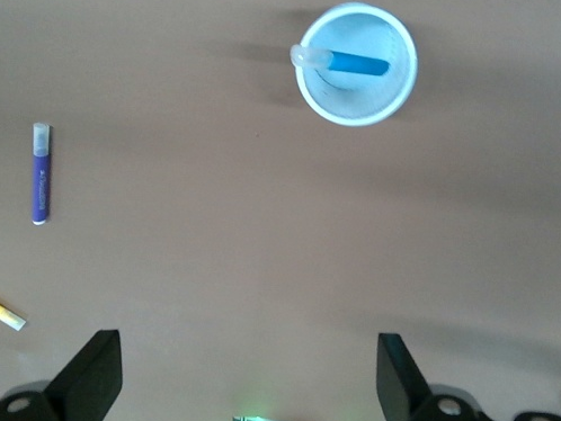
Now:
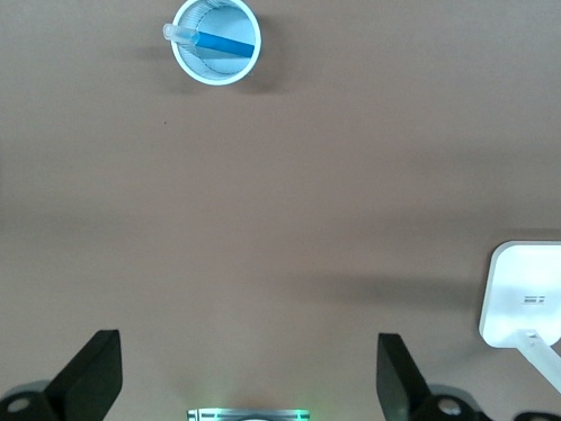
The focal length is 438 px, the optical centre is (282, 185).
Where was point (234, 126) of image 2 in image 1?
[340, 151]
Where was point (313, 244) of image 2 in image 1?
[403, 287]
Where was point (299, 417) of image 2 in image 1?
out of view
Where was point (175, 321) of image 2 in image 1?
[234, 337]
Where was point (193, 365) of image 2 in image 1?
[246, 378]
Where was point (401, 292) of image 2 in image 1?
[489, 347]
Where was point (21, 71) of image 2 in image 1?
[95, 54]
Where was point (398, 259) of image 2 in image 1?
[495, 315]
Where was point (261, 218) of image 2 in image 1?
[350, 253]
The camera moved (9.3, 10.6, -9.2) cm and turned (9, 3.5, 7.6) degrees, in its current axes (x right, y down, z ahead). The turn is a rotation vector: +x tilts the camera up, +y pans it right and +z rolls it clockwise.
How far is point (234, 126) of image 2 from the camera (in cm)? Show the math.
Same point in image 1: (340, 151)
Lens distortion: small
Without the rotation = (340, 151) rotated by (-9, -3.5, -7.6) degrees = (313, 214)
Disparity in y = 214 - 126 = 88 px
Pixels from centre = 214 - 185 = 29 px
Depth = (focal length * move down - pixels from centre * move ahead) / disparity = (438 * 10.6 - 29 * (-9.2)) / 88 = (4642.8 - (-266.8)) / 88 = 4909.6 / 88 = 55.8 cm
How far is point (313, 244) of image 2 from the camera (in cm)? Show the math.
Same point in image 1: (403, 287)
Lens distortion: small
Without the rotation = (403, 287) rotated by (-9, -3.5, -7.6) degrees = (397, 344)
Disparity in y = 344 - 244 = 100 px
Pixels from centre = 344 - 185 = 159 px
Depth = (focal length * move down - pixels from centre * move ahead) / disparity = (438 * 10.6 - 159 * (-9.2)) / 100 = (4642.8 - (-1462.8)) / 100 = 6105.6 / 100 = 61.1 cm
